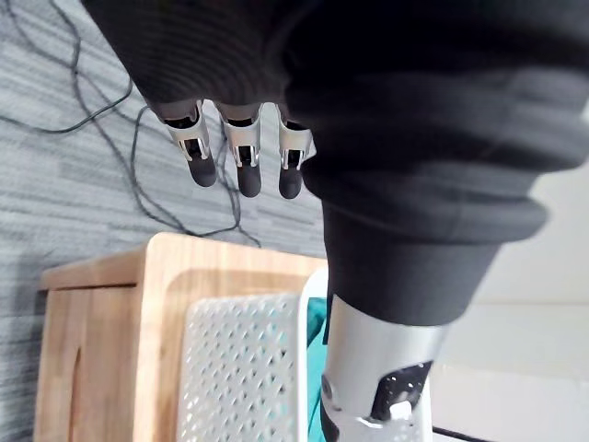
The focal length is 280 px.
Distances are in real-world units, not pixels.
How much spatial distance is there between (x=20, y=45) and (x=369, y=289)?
77.7 centimetres

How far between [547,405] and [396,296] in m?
0.452

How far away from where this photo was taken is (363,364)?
0.270 feet

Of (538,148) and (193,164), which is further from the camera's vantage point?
(193,164)

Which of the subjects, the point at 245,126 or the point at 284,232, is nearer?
the point at 245,126

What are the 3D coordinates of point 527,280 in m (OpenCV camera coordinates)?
(0.897, 0.192, 1.089)

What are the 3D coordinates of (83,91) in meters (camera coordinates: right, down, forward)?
(-0.453, -0.293, 0.583)

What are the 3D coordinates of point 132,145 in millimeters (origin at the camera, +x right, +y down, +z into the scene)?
(-391, -199, 652)

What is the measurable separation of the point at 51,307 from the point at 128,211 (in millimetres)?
276

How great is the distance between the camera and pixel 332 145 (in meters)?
0.061

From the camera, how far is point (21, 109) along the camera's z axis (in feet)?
1.638

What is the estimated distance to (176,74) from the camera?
0.251 ft

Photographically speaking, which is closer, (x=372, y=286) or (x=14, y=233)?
(x=372, y=286)

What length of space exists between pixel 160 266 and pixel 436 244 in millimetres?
212

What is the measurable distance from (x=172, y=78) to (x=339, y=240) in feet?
0.215

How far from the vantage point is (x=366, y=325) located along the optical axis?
7.3 centimetres

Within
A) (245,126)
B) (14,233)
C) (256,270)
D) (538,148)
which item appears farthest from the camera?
(14,233)

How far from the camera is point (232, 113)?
0.111 meters

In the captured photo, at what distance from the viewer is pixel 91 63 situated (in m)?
0.601

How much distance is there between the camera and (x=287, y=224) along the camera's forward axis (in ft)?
3.521

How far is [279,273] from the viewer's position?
31.9cm

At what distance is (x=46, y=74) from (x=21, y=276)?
0.387m

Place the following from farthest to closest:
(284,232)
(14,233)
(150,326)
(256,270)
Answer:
1. (284,232)
2. (14,233)
3. (256,270)
4. (150,326)
